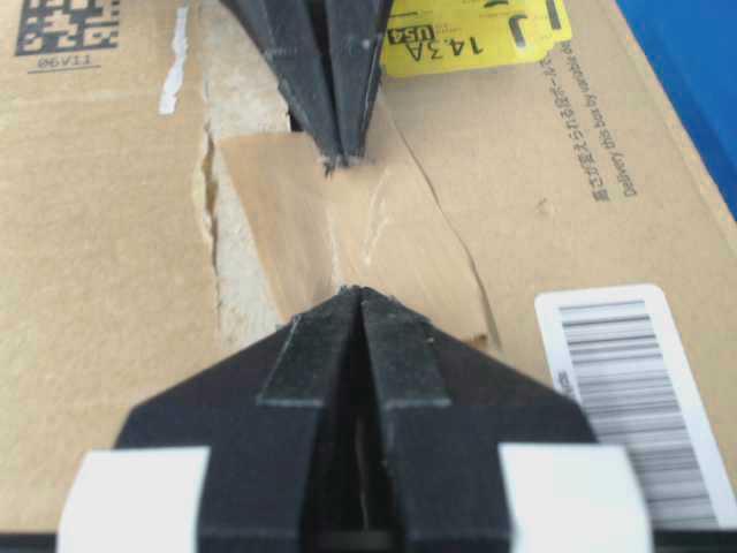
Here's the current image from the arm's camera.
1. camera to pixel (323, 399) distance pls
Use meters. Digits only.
0.098
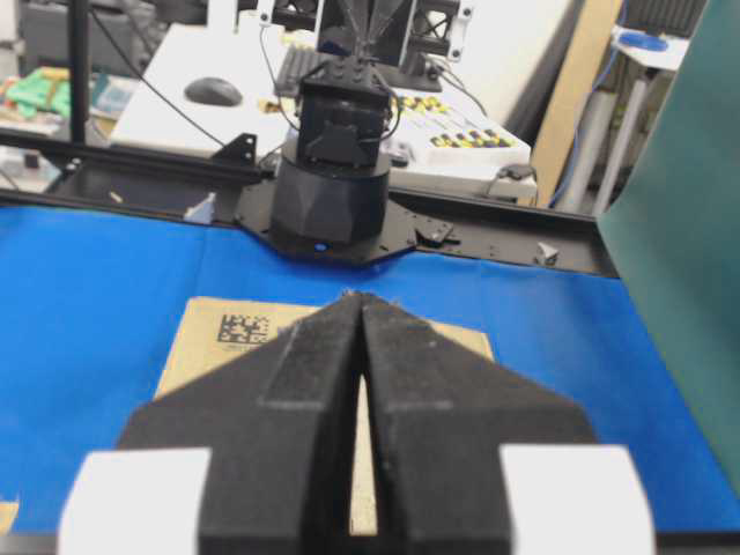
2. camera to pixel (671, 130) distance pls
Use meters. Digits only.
0.828
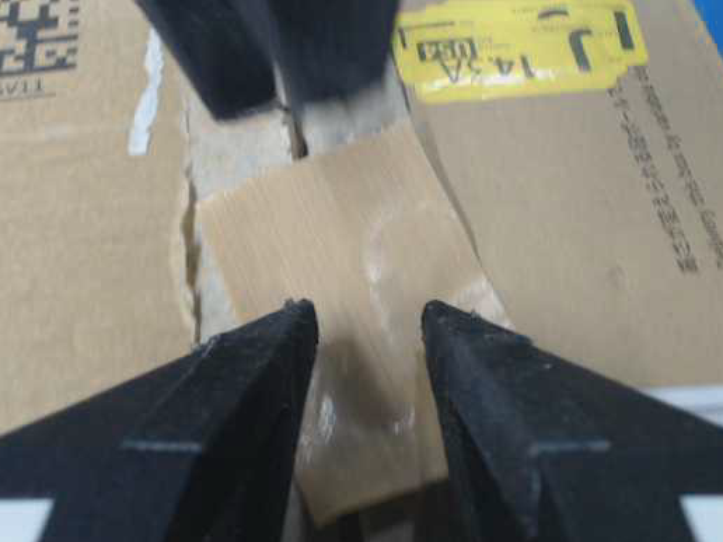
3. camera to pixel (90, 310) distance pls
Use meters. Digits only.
0.179
